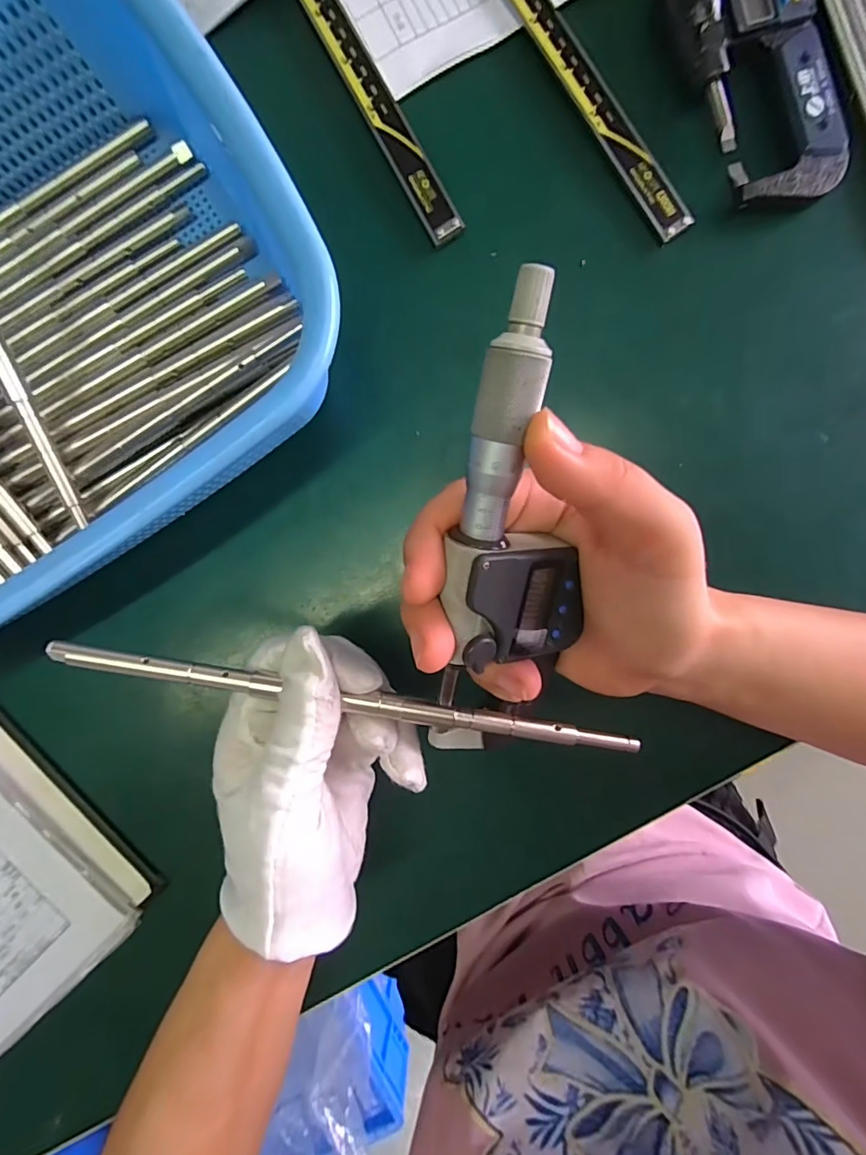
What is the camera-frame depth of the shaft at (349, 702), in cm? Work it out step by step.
Edges: (48, 646), (639, 751)
Real span across the line of sight ≈ 21.9 cm
Span in pixels = √((639 - 48)² + (751 - 646)²) = 600 px
Focal length ≈ 500 px
Depth = focal length · real span / span in pixels = 500 · 21.9 / 600 = 18.2 cm
